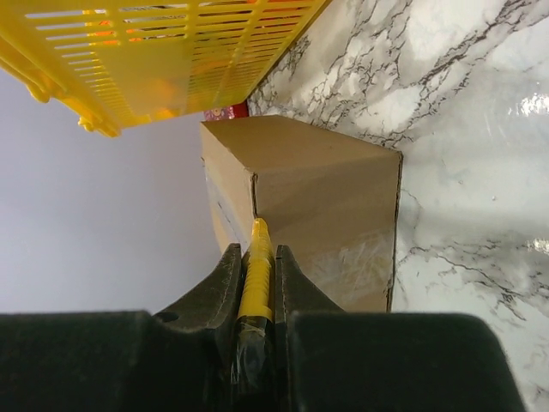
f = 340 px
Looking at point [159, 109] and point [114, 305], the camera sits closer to point [159, 109].
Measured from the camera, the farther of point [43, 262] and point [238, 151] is point [43, 262].
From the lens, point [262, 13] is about 257 millimetres away.
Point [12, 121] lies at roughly 739 millimetres from the camera.
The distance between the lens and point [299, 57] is 351 millimetres.
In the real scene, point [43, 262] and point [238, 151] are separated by 764 millimetres, point to point.
